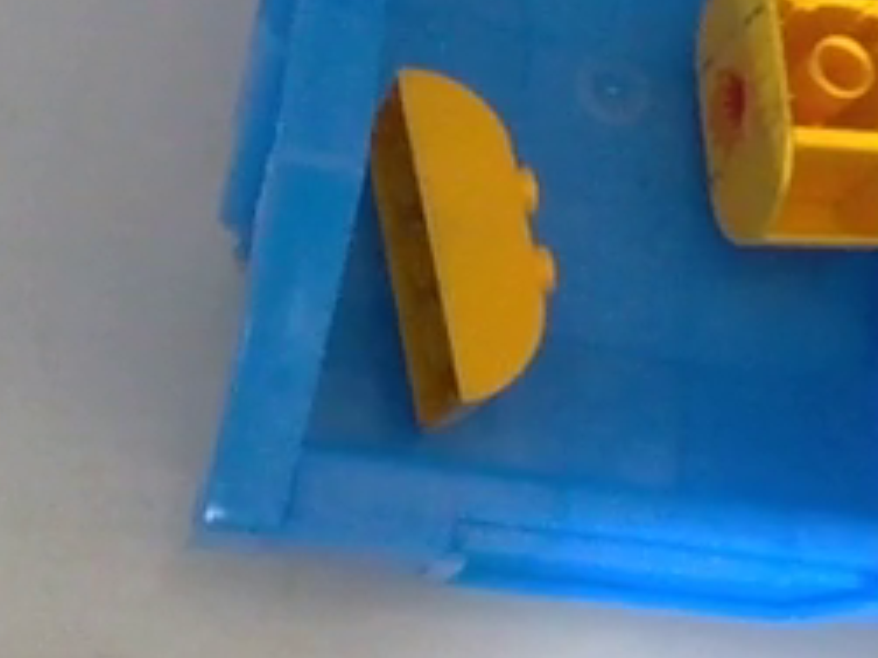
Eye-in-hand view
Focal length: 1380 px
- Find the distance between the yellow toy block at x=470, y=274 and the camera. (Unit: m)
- 0.245 meters
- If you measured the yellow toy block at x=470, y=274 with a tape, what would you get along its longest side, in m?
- 0.060 meters
